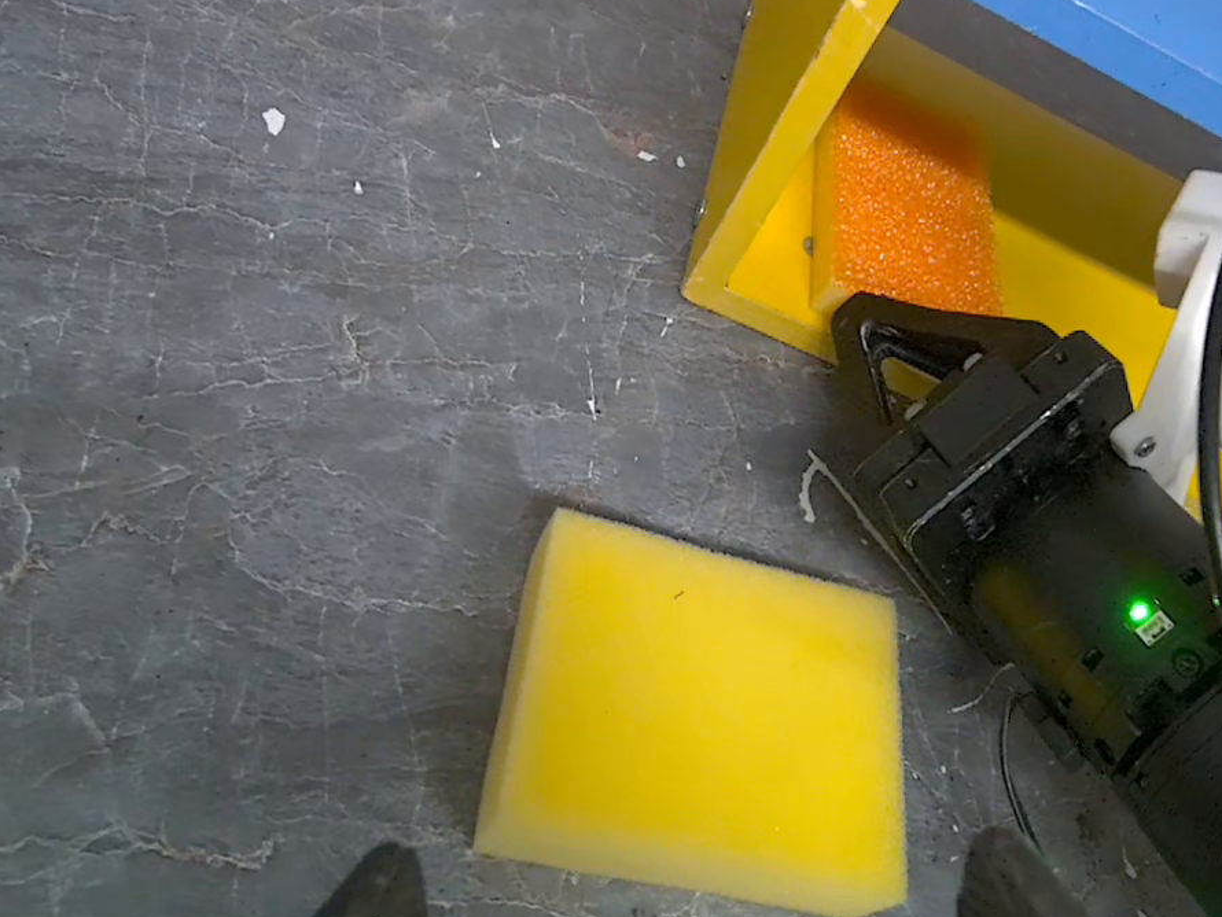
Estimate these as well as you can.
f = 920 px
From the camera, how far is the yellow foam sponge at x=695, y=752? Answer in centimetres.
21.2 cm
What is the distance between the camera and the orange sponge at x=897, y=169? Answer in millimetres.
355 mm
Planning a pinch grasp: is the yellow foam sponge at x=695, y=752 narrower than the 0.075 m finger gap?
no
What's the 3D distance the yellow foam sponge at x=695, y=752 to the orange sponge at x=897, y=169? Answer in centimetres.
22.5 cm
